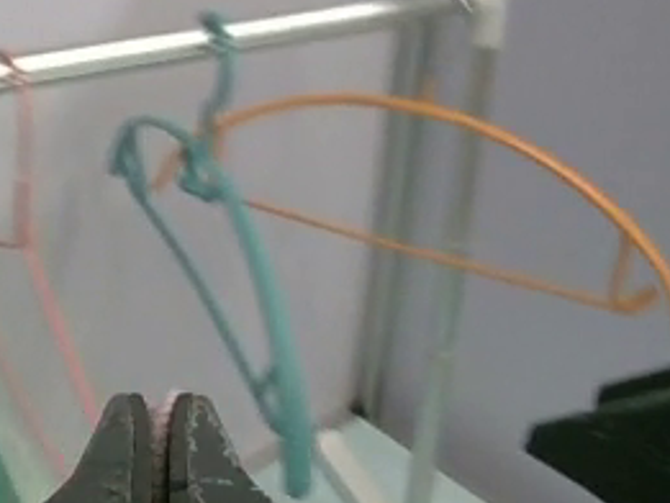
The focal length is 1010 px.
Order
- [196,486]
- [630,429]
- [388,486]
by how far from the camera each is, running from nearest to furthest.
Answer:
[196,486]
[630,429]
[388,486]

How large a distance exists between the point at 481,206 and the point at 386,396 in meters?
0.288

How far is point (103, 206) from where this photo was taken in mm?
838

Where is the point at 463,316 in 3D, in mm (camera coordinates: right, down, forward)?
(131, 70, 1091)

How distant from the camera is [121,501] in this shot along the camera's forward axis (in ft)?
0.318

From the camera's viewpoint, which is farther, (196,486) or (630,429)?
(630,429)

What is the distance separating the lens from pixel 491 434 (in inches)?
43.58

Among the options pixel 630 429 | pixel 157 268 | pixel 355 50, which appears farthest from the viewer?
pixel 355 50

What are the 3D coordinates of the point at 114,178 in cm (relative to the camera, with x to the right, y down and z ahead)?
(-18.6, -6.2, 83.3)

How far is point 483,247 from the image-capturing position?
41.12 inches

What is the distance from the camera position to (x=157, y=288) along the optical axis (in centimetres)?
92.1

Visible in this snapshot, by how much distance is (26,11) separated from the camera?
2.330 ft

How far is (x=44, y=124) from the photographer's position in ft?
2.501

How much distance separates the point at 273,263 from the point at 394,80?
0.220m

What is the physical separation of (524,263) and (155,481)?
0.934 m

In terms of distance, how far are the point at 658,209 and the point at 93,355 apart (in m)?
0.506

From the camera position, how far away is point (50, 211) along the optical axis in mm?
798

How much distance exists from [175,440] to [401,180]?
3.188 feet

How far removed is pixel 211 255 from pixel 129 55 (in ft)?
1.367

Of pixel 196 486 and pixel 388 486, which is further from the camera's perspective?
pixel 388 486

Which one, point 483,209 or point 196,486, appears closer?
point 196,486

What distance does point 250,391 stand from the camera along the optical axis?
1.078 metres

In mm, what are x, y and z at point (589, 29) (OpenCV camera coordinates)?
(211, -187, 901)
